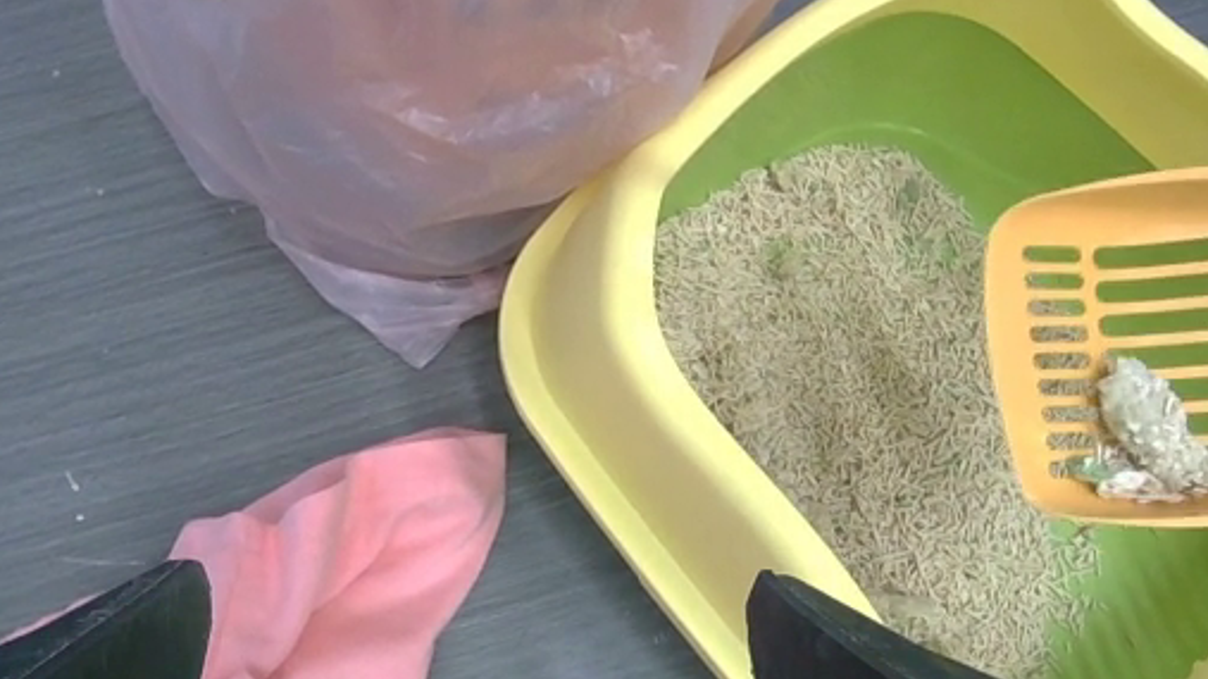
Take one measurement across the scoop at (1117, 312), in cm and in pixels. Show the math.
True size ≈ 10.4 cm
Opposite edges: (1117, 179), (1117, 522)
Apparent size = 522 − 179 = 343 px
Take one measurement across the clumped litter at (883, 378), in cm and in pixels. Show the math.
True size ≈ 24.9 cm
Opposite edges: (746, 173), (1051, 631)
Apparent size = √((1051 − 746)² + (631 − 173)²) = 550 px
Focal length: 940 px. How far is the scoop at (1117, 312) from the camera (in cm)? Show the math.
Distance = focal length × true size ÷ apparent size = 940 × 10.4 ÷ 343 = 28.5 cm
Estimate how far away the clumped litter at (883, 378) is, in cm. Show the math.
Distance = focal length × true size ÷ apparent size = 940 × 24.9 ÷ 550 = 42.6 cm
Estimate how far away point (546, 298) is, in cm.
34.1
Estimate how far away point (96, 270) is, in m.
0.445
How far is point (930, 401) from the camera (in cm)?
41.9
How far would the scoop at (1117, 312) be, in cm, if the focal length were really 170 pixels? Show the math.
Distance = focal length × true size ÷ apparent size = 170 × 10.4 ÷ 343 = 5.2 cm
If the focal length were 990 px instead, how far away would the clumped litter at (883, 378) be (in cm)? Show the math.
Distance = focal length × true size ÷ apparent size = 990 × 24.9 ÷ 550 = 44.8 cm
